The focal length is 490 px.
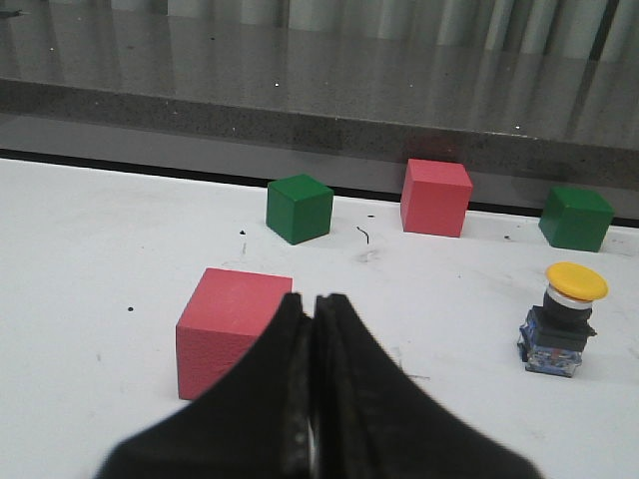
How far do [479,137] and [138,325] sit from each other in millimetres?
394

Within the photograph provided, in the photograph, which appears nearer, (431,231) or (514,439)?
(514,439)

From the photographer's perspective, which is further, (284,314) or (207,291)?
(207,291)

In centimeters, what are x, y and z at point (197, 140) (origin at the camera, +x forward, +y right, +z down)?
(57.6, -14.4, -9.1)

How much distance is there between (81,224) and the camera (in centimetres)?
48.2

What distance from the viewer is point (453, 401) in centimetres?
32.5

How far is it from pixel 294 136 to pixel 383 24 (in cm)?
66.0

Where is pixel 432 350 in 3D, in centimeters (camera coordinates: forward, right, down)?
(36.5, 8.4, 9.9)

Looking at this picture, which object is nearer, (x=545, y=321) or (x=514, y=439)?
(x=514, y=439)

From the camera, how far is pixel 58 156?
1.985 feet

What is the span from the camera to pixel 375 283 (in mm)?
435

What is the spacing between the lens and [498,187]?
22.37 inches

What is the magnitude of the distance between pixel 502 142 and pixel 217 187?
32.7cm

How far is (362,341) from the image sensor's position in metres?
0.096

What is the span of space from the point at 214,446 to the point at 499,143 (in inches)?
21.13

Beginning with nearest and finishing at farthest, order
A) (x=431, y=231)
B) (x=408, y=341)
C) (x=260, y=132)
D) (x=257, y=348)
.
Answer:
(x=257, y=348) → (x=408, y=341) → (x=431, y=231) → (x=260, y=132)

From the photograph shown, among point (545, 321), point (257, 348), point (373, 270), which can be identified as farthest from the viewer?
point (373, 270)

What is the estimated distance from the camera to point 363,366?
8.5cm

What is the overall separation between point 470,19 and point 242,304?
1.023 meters

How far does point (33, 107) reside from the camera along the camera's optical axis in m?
0.574

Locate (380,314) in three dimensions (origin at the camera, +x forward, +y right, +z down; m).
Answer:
(0.398, 0.049, 0.079)

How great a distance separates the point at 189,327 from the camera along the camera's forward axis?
280 mm

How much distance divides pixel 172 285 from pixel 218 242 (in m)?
0.076
